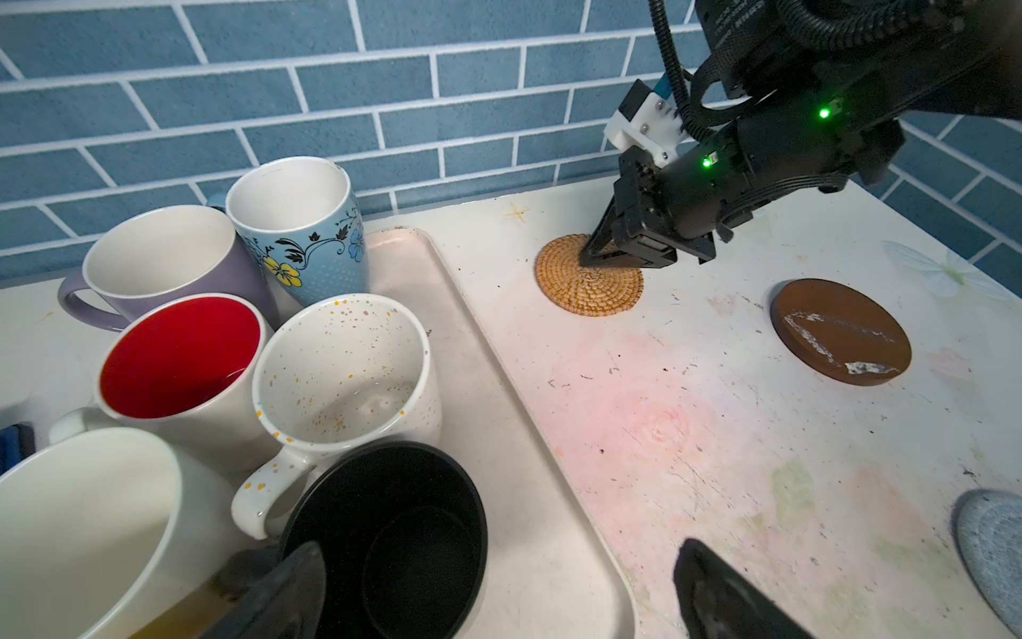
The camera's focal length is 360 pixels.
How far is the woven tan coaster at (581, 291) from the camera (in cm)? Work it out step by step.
Real span ≈ 10.6 cm
Opposite edges: (541, 249), (630, 308)
Span in pixels = √((630 − 541)² + (308 − 249)²) = 107 px
Depth = focal length × real span ÷ span in pixels = 360 × 10.6 ÷ 107 = 35.7 cm
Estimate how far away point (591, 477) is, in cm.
25.8
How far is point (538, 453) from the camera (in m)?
0.262
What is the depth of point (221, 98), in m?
0.317
